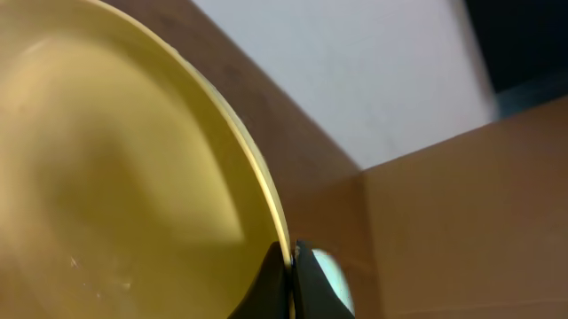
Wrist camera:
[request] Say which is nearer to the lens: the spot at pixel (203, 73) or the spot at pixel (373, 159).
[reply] the spot at pixel (203, 73)
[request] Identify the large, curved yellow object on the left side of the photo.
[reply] It looks like a plate or a shallow dish.
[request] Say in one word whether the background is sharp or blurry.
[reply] Blurry
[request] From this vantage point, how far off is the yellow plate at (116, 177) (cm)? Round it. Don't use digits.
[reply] thirteen centimetres
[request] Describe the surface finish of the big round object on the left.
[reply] It has a smooth, slightly shiny surface with soft highlights and no printed pattern.
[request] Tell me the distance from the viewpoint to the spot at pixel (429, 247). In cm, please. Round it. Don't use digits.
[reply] sixty-five centimetres
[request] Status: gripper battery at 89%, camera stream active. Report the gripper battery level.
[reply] The gripper battery is at 89%.
